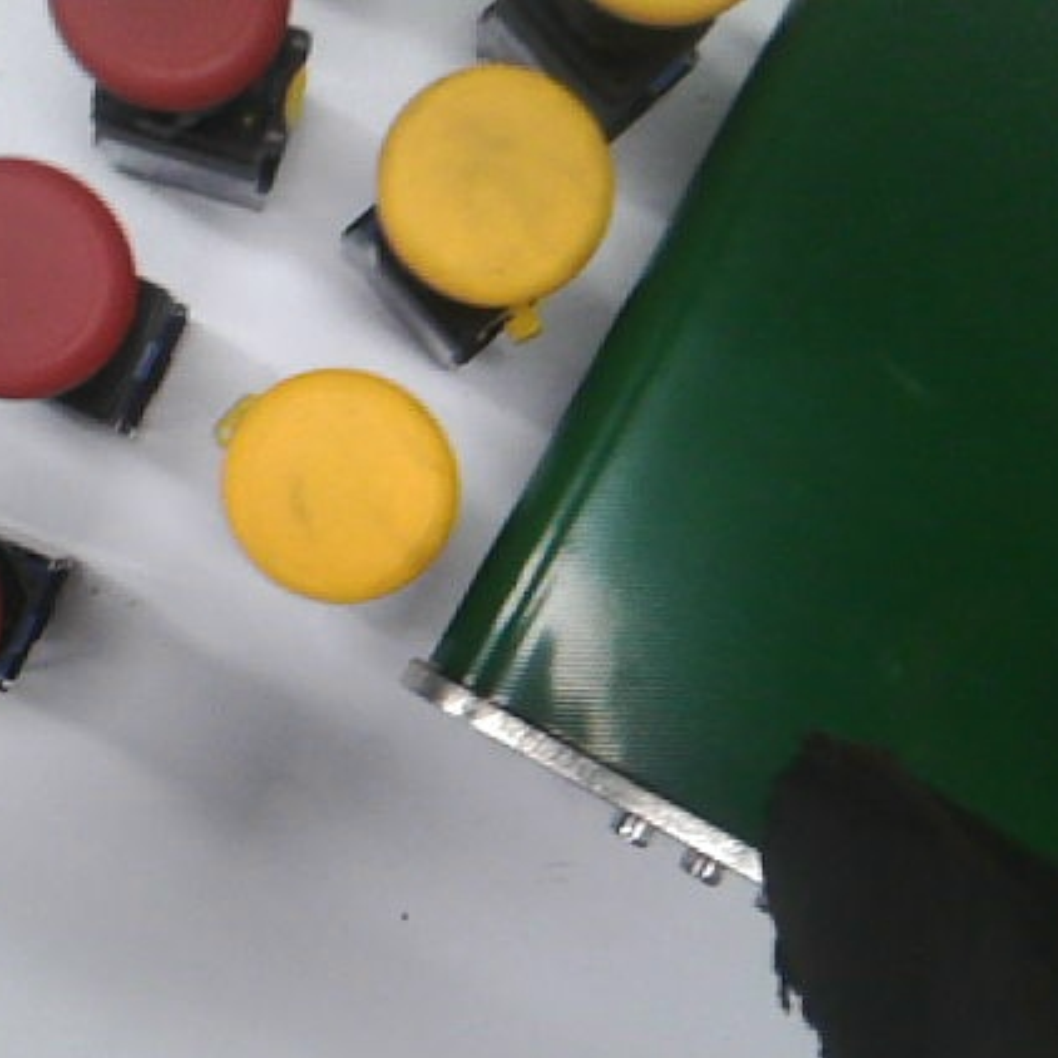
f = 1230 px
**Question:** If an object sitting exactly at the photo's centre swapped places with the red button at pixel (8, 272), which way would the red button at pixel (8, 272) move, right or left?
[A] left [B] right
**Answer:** [B] right

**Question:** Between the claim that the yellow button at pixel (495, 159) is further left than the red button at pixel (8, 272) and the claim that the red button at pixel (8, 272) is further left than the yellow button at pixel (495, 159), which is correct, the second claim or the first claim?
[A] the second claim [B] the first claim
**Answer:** [A] the second claim

